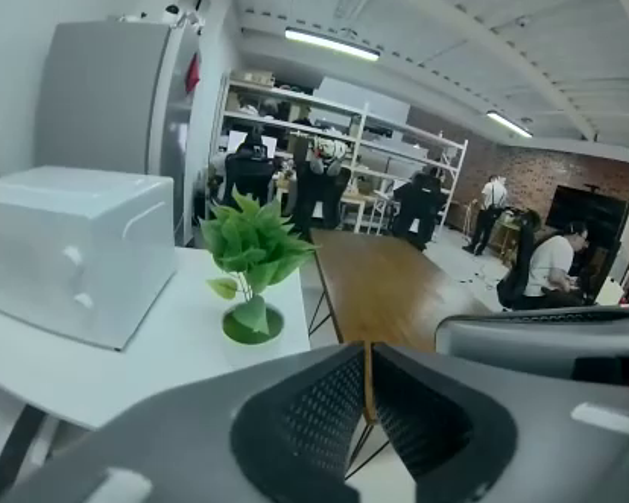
From the viewpoint of this photo, the plant near (248, 269) is 0.33 m away.
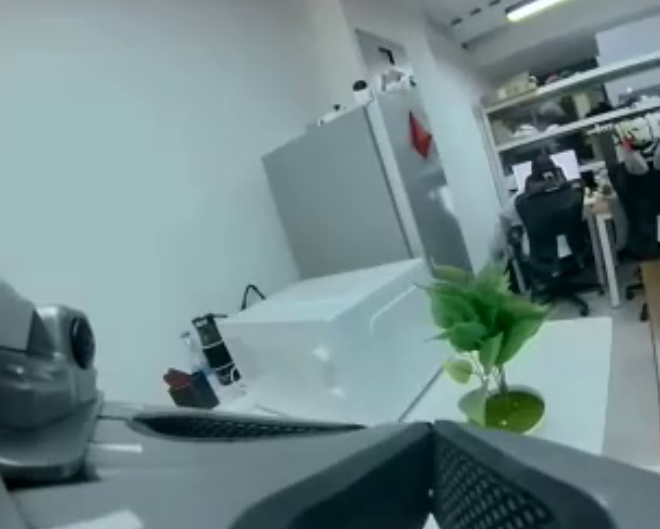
From the viewpoint of this photo, the plant near (489, 334) is 0.32 m away.
